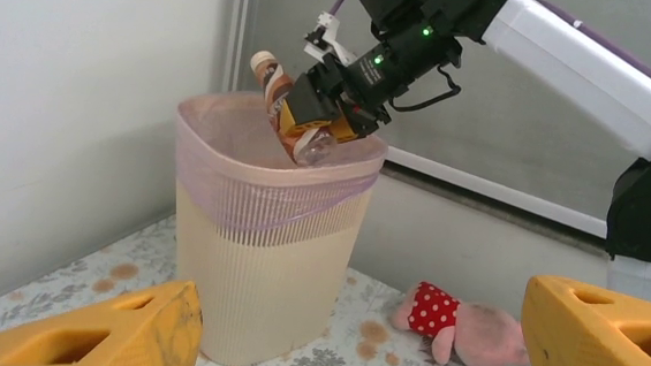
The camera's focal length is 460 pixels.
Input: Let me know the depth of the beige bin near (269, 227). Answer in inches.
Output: 19.7
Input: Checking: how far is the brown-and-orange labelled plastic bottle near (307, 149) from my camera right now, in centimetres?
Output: 51.8
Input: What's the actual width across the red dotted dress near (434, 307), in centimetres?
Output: 6.4
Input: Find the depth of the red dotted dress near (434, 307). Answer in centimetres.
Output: 68.6
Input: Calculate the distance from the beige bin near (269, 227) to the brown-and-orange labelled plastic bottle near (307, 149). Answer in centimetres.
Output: 9.7
